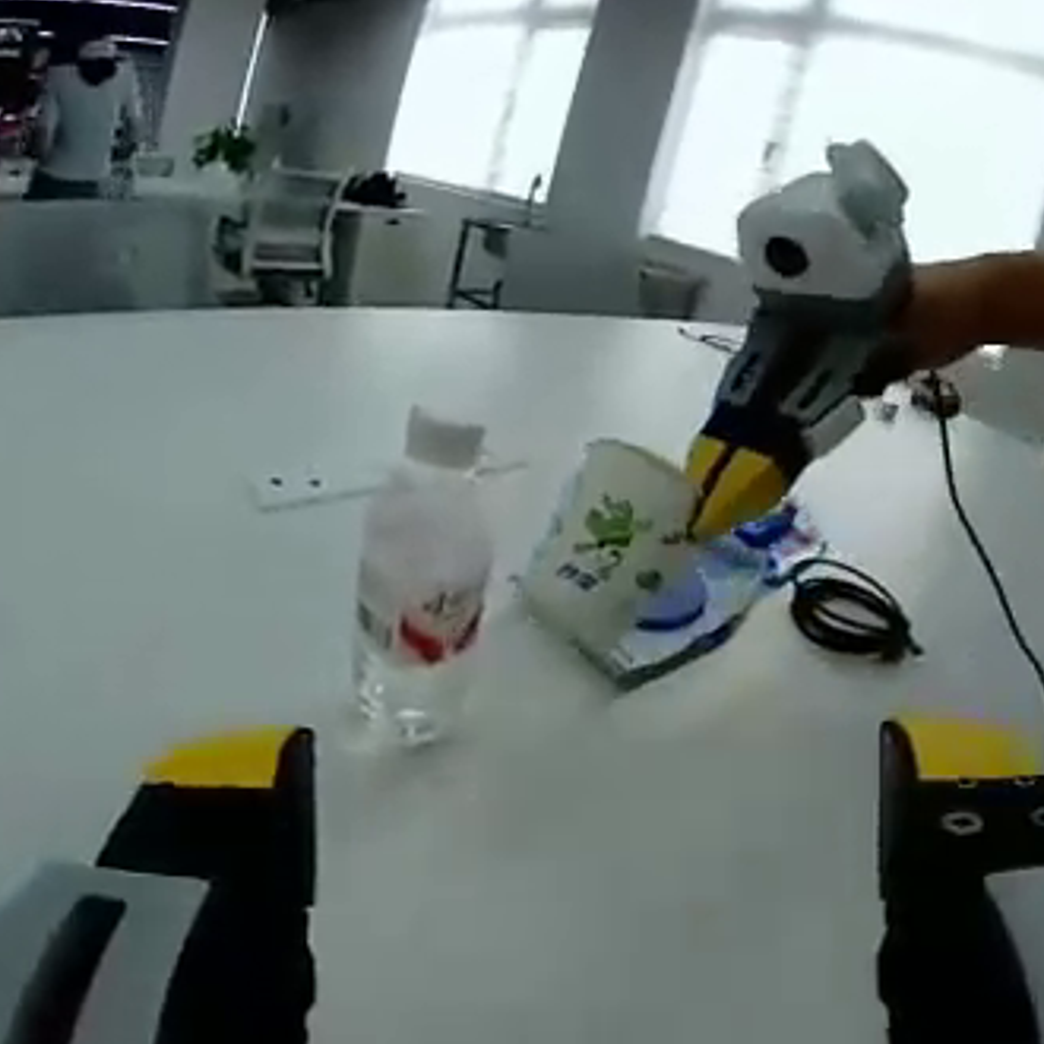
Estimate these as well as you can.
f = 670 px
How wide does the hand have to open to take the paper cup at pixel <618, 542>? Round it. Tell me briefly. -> The paper cup at pixel <618, 542> has a width of 0.06 m.
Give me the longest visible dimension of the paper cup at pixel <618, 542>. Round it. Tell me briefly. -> The estimate for the length of the paper cup at pixel <618, 542> is 0.09 m.
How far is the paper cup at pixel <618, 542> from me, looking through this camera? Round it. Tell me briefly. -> From the lens, the paper cup at pixel <618, 542> is about 0.28 m away.
